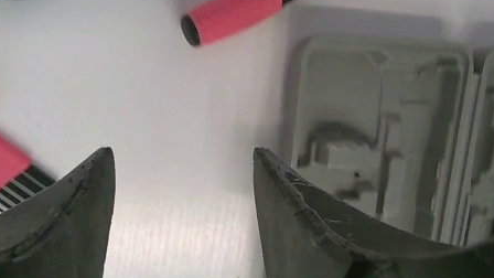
Must the jaws be moved left so they line up with the red-handled screwdriver at (246, 7)? Return a boolean. False
I'd like the distance from the camera to the red-handled screwdriver at (246, 7). I need it in millimetres. 228
